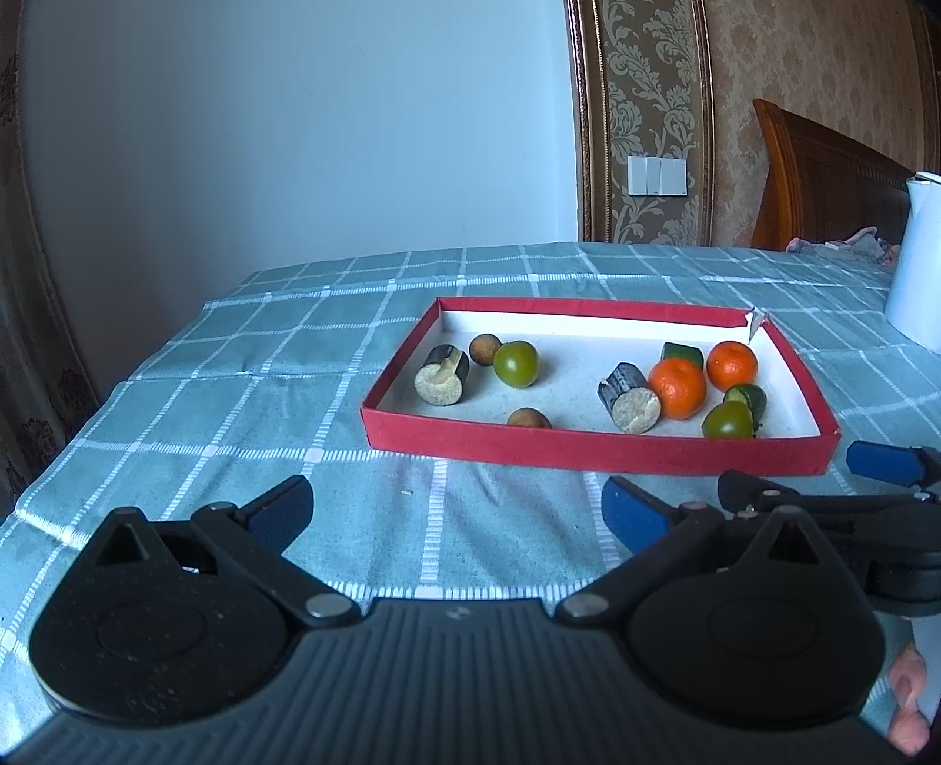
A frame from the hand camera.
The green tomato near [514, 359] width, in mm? Edge to edge, the green tomato near [514, 359] spans 34 millimetres.
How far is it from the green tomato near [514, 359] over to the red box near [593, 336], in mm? The segment joining the green tomato near [514, 359] and the red box near [593, 336] has a length of 115 millimetres.
